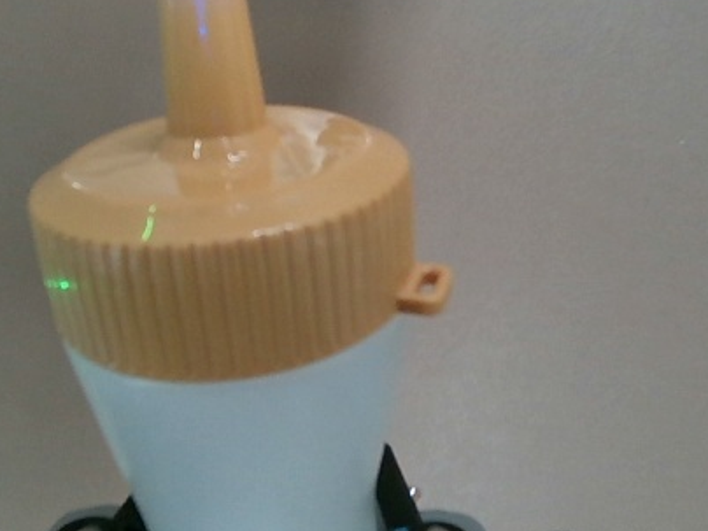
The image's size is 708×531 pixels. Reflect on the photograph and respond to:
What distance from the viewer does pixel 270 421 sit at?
90 millimetres

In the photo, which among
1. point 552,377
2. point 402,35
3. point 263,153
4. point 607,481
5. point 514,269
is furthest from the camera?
point 607,481

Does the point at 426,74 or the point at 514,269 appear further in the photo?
the point at 514,269

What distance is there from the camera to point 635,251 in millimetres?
260

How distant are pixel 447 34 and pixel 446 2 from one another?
0.010 metres

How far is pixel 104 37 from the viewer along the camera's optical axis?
0.239 metres

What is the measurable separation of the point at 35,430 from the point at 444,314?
0.205 meters

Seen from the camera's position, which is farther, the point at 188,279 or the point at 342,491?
the point at 342,491

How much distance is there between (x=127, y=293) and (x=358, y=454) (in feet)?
0.173

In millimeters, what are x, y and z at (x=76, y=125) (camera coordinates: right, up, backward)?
(-107, 54, -255)

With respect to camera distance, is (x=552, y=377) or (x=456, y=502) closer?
(x=552, y=377)

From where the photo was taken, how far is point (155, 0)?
23.2cm

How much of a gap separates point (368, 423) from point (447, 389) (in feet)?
0.153

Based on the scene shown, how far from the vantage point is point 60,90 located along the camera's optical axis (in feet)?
0.816

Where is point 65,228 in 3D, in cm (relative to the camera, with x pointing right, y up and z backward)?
(-3.3, 0.4, -7.6)

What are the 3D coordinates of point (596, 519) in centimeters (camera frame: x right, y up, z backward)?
(11.1, -11.7, -32.0)

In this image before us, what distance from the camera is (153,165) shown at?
9.3 centimetres

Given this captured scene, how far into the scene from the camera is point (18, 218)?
0.899 feet

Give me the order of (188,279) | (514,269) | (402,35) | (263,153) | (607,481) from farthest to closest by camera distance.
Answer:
(607,481) > (514,269) > (402,35) > (263,153) > (188,279)

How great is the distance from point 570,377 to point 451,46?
0.145m

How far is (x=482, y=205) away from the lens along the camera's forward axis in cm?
25.7

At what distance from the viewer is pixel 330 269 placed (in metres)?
0.083

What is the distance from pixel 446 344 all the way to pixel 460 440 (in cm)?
5.1
